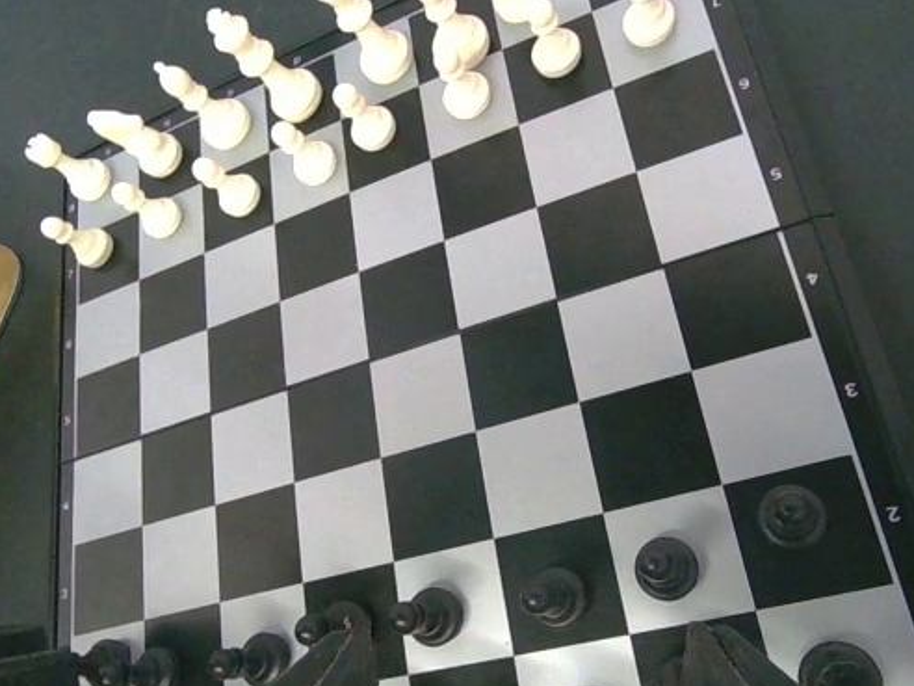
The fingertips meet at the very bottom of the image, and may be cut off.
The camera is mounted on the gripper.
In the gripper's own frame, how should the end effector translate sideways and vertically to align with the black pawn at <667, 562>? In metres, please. The gripper should go 0.035 m right and 0.038 m down.
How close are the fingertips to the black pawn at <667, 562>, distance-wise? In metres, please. 0.089 m away.
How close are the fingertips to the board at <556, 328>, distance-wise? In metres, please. 0.130 m away.
